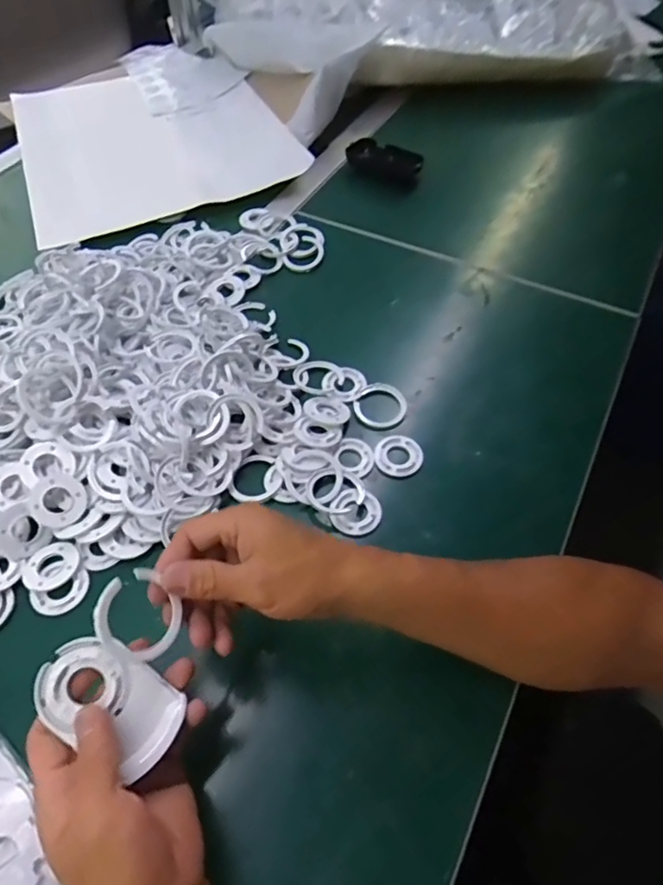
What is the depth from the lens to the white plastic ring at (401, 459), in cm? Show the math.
Edge pixels: (373, 456), (423, 456)
Real span parallel to the image plane ≈ 4.6 cm
Span in the image = 423 - 373 = 50 px
Focal length ≈ 560 px
Distance from the camera = focal length × real span / span in the image = 560 × 4.6 / 50 = 51.5 cm
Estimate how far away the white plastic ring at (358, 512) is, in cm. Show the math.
Edge pixels: (329, 513), (382, 513)
Real span parallel to the image plane ≈ 4.6 cm
Span in the image = 382 - 329 = 53 px
Distance from the camera = focal length × real span / span in the image = 560 × 4.6 / 53 = 48.6 cm
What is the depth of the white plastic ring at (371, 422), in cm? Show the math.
Edge pixels: (352, 407), (407, 407)
Real span parallel to the image plane ≈ 5.4 cm
Span in the image = 407 - 352 = 55 px
Distance from the camera = focal length × real span / span in the image = 560 × 5.4 / 55 = 55.0 cm
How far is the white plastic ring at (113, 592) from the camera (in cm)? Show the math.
Edge pixels: (145, 567), (145, 661)
Real span parallel to the image plane ≈ 5.5 cm
Span in the image = 661 - 567 = 94 px
Distance from the camera = focal length × real span / span in the image = 560 × 5.5 / 94 = 32.8 cm
